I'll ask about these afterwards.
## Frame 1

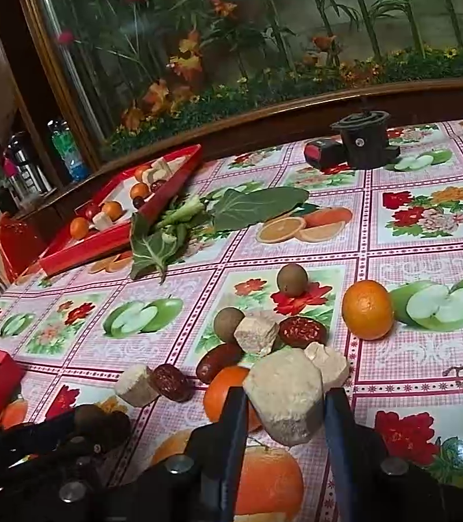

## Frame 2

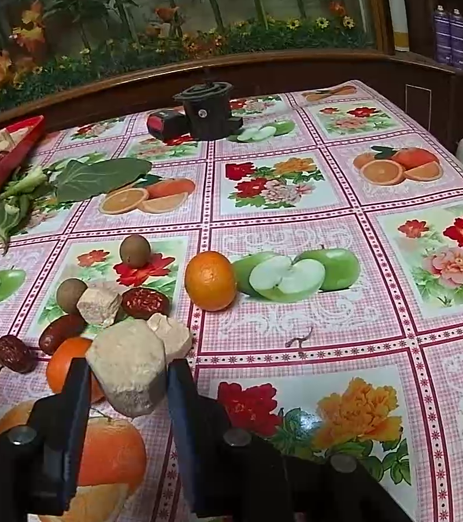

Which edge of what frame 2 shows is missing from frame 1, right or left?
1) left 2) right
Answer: 2) right
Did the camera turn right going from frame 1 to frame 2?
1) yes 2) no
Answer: 1) yes
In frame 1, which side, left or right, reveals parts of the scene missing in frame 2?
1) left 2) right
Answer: 1) left
